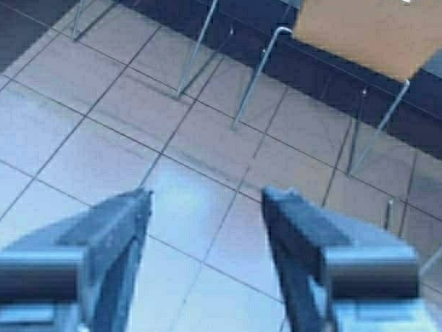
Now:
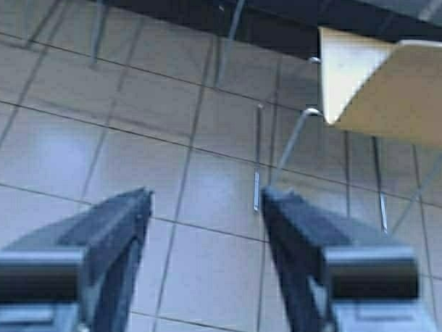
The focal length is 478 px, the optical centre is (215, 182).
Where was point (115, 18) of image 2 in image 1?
[261, 84]
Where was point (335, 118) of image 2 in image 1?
out of view
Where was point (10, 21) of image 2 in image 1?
[166, 70]
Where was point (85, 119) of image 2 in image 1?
[219, 180]
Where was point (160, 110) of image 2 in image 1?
[290, 185]
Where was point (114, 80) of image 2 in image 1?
[252, 145]
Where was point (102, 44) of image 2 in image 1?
[246, 108]
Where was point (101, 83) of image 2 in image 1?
[238, 146]
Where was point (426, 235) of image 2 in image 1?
out of view
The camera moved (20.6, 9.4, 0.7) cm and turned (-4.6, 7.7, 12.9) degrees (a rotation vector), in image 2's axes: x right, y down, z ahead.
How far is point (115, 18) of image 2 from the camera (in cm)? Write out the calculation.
In image 1: (261, 84)
Lens distortion: small
Without the rotation = (261, 84) rotated by (4.6, -7.7, -12.9) degrees = (170, 43)
Parallax in x = 170 - 115 = 55 px
Pixels from centre = 170 - 215 = -45 px
Depth = (focal length * move right - pixels from centre * move ahead) / parallax = (478 * 20.6 - (-45) * 0.7) / 55 = (9846.8 - (-31.5)) / 55 = 9878.3 / 55 = 179.6 cm
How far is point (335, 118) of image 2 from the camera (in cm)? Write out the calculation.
In image 1: out of view, so can't triangulate
Depth by eye: about 117.8 cm
